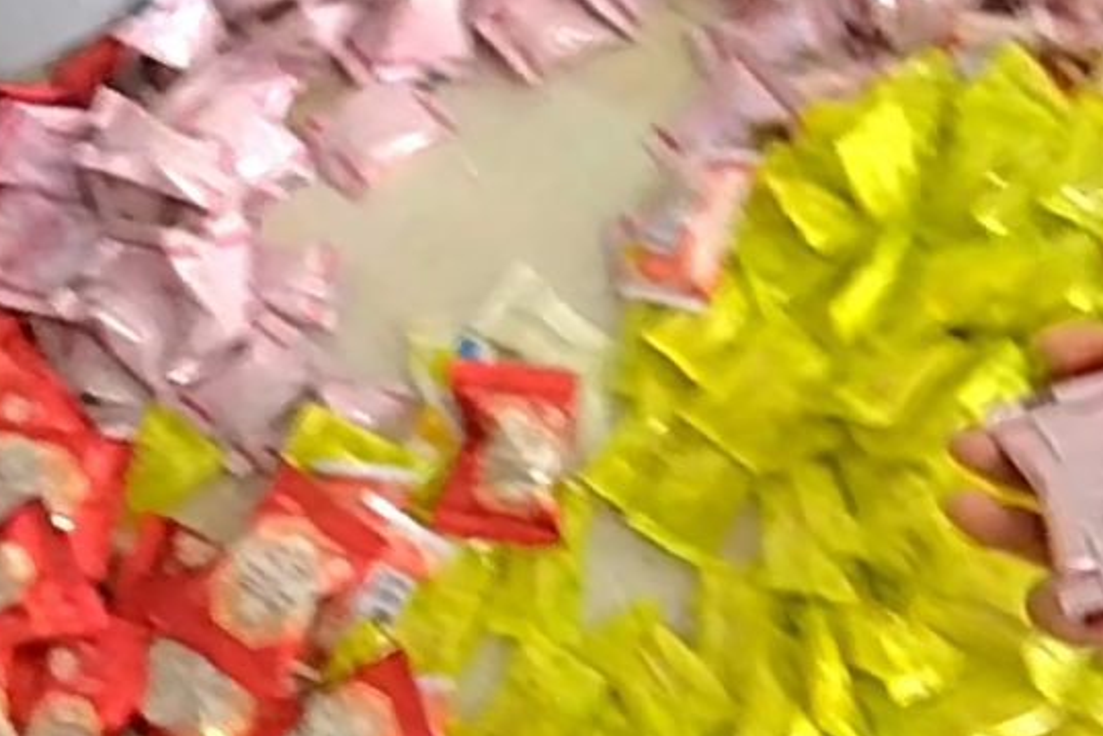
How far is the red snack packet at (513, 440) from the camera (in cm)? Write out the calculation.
Opposite edges: (517, 360), (495, 543)
True size ≈ 7.3 cm
Apparent size = √((517 - 495)² + (543 - 360)²) = 184 px
Focal length ≈ 1470 px
Distance from the camera = focal length · true size / apparent size = 1470 · 7.3 / 184 = 58.3 cm
